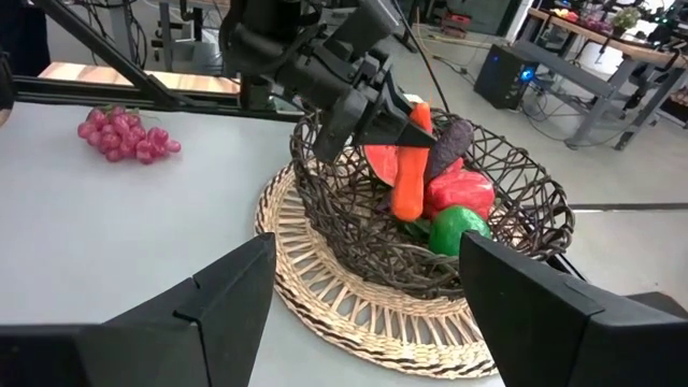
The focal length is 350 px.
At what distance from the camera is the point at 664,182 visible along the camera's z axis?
2732 mm

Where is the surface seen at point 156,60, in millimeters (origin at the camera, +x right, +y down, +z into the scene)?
(-1216, -848, 2277)

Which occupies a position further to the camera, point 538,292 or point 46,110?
point 46,110

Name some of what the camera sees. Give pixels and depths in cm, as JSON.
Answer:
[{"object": "watermelon slice", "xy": [378, 162], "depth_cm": 46.6}]

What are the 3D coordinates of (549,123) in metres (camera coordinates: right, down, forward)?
(1.950, -0.626, 3.252)

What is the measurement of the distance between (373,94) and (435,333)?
23.6cm

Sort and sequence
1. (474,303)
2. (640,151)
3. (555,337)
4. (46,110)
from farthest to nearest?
(640,151), (46,110), (474,303), (555,337)

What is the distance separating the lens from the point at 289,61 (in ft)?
0.967

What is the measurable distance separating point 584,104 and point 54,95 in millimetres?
3798

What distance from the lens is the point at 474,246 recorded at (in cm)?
9.4

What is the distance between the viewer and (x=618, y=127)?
3.058 meters

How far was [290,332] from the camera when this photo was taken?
319 mm

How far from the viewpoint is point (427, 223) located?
0.445 meters

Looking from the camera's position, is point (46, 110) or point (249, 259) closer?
point (249, 259)

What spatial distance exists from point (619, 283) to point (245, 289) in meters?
2.185

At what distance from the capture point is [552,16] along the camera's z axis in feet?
10.042

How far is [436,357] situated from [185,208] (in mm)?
318

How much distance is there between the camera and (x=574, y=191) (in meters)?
2.334
